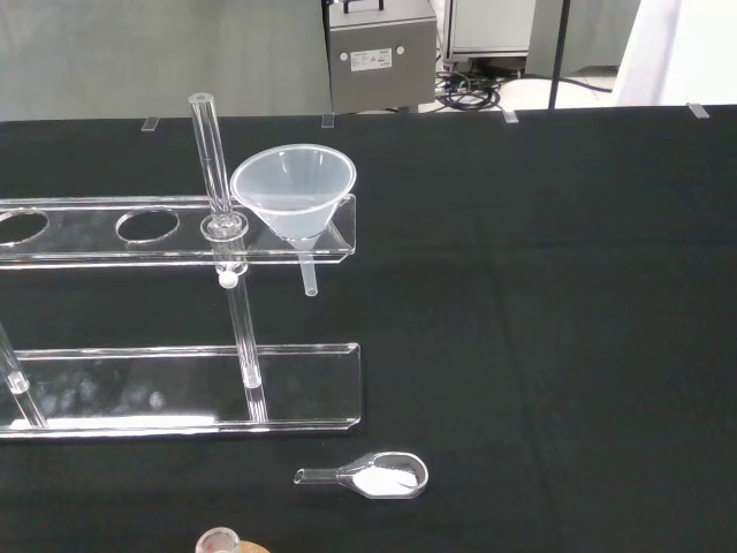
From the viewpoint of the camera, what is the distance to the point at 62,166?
3.083 ft

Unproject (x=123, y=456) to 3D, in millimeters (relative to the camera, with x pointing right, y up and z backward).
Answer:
(-207, -150, -591)

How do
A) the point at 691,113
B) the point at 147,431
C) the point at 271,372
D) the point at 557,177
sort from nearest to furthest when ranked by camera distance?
the point at 147,431 → the point at 271,372 → the point at 557,177 → the point at 691,113

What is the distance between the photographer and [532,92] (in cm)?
253.7

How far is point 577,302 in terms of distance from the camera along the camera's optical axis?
0.739 metres

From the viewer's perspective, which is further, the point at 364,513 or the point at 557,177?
the point at 557,177

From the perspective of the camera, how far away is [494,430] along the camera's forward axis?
611 millimetres

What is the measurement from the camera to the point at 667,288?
75.5 centimetres

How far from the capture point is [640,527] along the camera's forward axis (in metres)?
0.544

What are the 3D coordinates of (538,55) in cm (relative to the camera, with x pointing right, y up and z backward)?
(48.9, 65.4, -208.5)

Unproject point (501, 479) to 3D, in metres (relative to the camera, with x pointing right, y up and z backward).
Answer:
(0.105, -0.164, -0.574)

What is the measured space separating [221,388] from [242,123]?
51.1cm

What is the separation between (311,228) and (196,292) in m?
0.288

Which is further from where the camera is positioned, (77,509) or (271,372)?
(271,372)

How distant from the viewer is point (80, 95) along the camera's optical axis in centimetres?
153.4

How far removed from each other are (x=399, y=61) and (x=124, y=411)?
65.82 inches

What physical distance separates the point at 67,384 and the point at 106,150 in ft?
1.408

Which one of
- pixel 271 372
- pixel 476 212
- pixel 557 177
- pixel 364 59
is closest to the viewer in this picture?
pixel 271 372

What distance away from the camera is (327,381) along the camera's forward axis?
0.652m

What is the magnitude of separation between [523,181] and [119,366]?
0.544 meters

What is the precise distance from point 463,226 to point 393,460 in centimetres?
35.5

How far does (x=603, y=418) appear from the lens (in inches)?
24.51

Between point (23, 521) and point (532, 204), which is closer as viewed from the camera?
point (23, 521)
